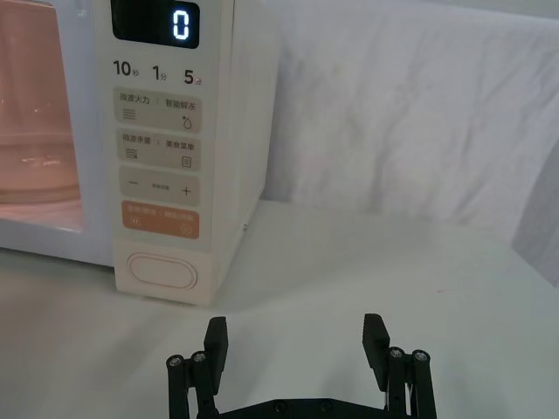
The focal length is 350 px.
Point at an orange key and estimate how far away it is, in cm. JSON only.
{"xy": [160, 220], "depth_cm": 25.1}
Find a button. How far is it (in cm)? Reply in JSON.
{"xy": [164, 271], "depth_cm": 27.0}
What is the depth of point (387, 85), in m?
0.530
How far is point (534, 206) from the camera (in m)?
0.595
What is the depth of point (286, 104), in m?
0.548
